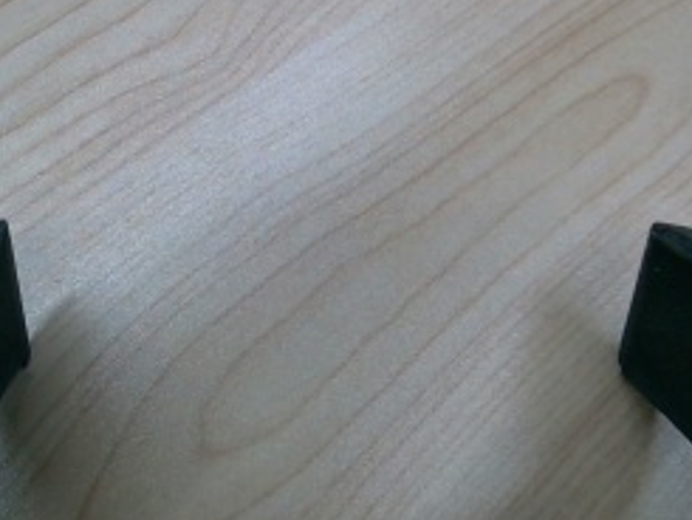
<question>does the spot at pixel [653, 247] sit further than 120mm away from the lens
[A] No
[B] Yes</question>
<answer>[A]</answer>
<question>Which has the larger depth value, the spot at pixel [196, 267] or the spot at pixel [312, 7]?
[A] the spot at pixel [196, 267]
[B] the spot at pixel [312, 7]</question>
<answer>[B]</answer>
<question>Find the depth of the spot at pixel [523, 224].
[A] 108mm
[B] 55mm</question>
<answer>[A]</answer>
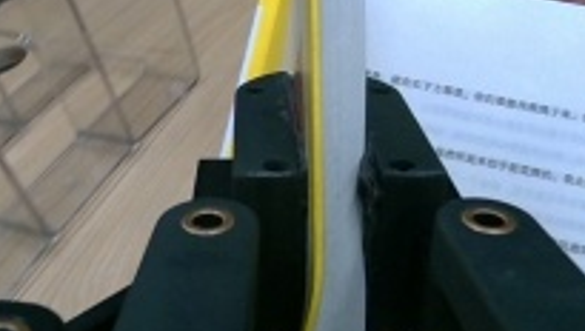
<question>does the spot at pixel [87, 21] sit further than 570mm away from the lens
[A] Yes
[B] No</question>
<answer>[B]</answer>
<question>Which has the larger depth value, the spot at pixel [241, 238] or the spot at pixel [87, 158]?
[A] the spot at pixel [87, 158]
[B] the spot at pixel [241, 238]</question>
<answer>[A]</answer>
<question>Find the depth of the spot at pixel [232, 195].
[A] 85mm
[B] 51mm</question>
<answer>[A]</answer>
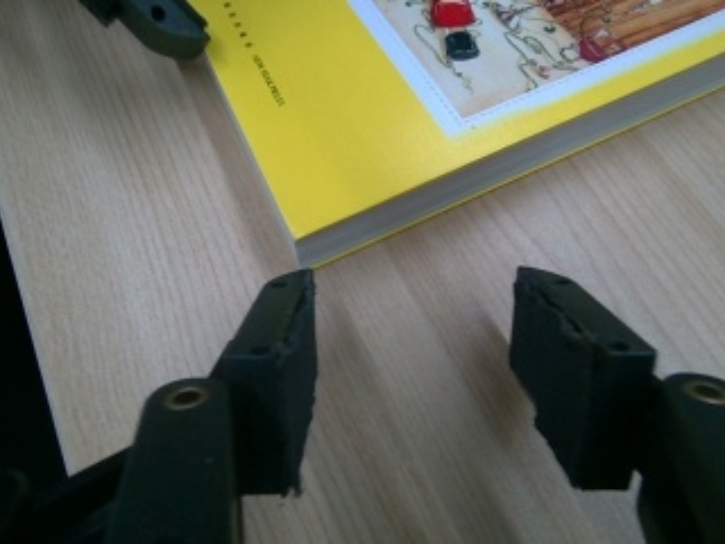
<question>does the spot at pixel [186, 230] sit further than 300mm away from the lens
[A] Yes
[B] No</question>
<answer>[B]</answer>
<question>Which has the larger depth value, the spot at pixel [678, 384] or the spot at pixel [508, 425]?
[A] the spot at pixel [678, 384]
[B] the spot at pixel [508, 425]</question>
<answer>[B]</answer>
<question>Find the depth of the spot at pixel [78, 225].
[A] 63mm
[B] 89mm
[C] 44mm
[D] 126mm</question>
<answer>[D]</answer>
